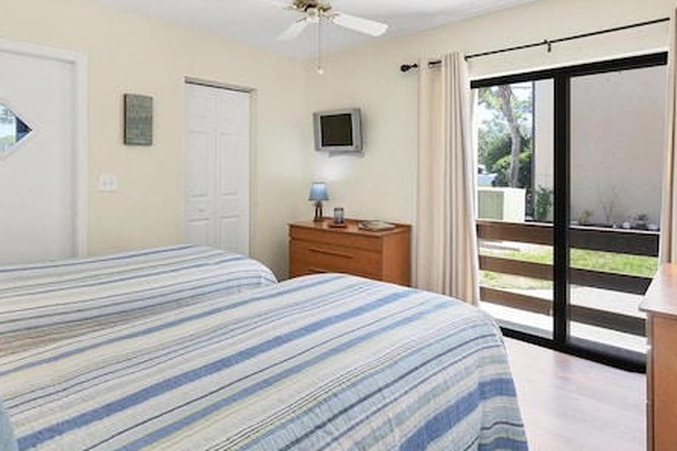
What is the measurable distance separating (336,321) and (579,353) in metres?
2.29

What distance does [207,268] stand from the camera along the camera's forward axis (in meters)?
2.53

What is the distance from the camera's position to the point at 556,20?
9.60 ft

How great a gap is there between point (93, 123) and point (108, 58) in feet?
1.63

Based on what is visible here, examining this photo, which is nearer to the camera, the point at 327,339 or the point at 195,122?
the point at 327,339

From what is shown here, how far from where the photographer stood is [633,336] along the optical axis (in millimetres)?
3041

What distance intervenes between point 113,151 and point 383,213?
227 cm

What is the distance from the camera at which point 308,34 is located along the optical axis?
3825 mm

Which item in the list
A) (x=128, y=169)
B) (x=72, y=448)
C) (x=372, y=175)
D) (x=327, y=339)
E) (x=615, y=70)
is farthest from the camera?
(x=372, y=175)

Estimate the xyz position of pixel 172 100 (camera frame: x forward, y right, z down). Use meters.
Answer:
(3.61, -1.35, -1.02)

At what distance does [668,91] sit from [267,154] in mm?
3202

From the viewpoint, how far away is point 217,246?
4.20 m

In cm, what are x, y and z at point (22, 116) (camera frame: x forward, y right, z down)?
(294, -208, -72)

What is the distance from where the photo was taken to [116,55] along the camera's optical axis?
3.26 meters

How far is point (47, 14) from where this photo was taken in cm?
291

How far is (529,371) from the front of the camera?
9.54 ft

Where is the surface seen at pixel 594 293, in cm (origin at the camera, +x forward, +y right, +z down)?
(315, 178, 47)

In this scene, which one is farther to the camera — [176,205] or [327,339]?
[176,205]

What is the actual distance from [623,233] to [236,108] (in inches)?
131

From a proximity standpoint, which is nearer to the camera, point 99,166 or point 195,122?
point 99,166

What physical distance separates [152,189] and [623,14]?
11.5ft

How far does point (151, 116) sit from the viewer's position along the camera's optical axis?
136 inches

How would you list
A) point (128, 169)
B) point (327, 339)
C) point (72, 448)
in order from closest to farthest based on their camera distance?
point (72, 448) → point (327, 339) → point (128, 169)
